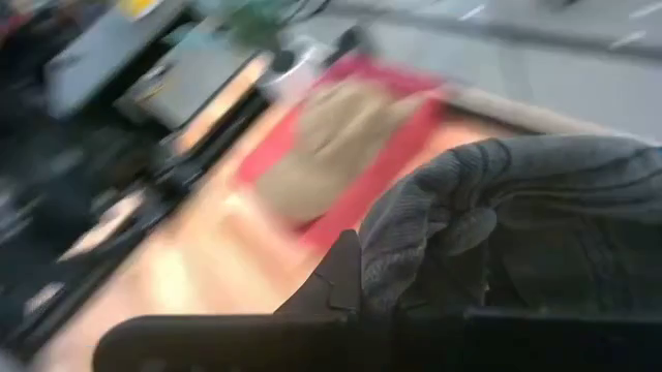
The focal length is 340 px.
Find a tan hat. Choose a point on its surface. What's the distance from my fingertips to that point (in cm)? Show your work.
Where the fingertips would meet: pixel (360, 245), depth ~ 10.9 cm
Tan hat: pixel (353, 115), depth ~ 39.6 cm
Forward = object depth - fingertip depth = 39.6 - 10.9 = 28.7 cm
Right of the fingertips ~ 1.9 cm
Down from the fingertips ~ -10.4 cm
Distance = sqrt(forward**2 + right**2 + down**2) = sqrt(28.7**2 + 1.9**2 + (-10.4)**2) = 30.6 cm
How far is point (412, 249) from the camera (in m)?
0.09
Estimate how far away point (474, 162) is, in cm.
10.4
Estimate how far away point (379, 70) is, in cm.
46.3
